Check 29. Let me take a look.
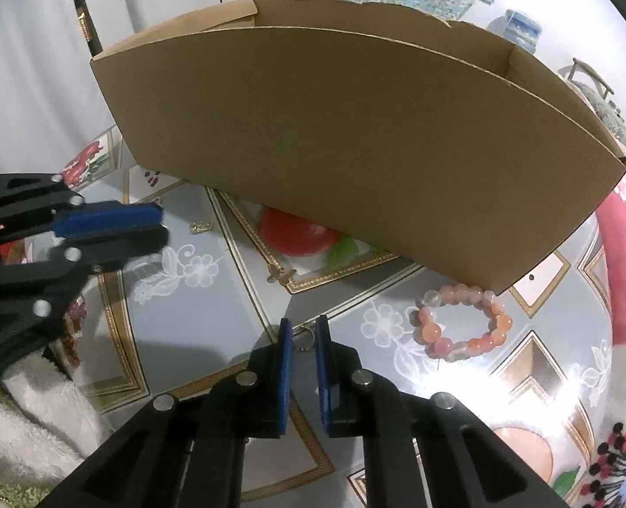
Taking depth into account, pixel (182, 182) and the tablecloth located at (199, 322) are 11.4 centimetres apart.
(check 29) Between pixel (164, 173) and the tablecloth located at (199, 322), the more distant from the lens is pixel (164, 173).
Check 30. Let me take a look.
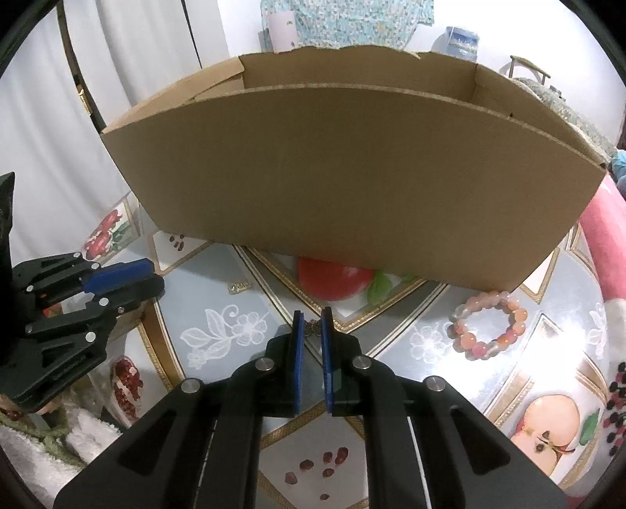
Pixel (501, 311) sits 11.8 centimetres from the camera.
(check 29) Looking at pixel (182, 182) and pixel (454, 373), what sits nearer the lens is pixel (454, 373).
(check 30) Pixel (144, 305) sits 15.3 centimetres from the camera.
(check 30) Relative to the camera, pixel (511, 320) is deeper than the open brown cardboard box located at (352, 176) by 2.1 centimetres.
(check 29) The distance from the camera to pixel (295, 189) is 14.0 centimetres.
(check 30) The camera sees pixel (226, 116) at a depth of 8.0 centimetres.
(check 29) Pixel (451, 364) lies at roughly 11.7 centimetres from the camera.
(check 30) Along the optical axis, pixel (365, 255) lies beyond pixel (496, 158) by 7.8 centimetres.
